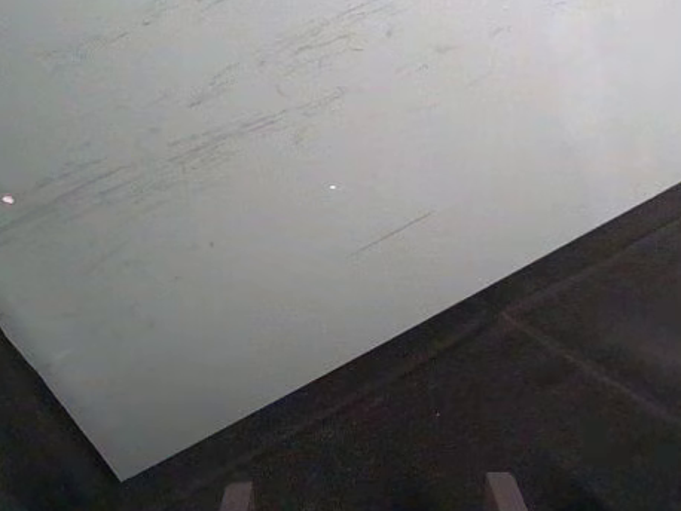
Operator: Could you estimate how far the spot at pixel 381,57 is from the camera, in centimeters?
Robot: About 69.4 centimeters
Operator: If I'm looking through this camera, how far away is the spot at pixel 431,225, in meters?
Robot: About 0.779 meters
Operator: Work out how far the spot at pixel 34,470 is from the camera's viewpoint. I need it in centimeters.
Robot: About 62.3 centimeters
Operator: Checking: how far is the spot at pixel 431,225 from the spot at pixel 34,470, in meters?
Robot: About 0.547 meters
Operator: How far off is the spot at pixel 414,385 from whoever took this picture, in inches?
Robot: About 15.1 inches
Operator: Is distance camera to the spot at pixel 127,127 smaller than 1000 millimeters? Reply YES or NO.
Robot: YES
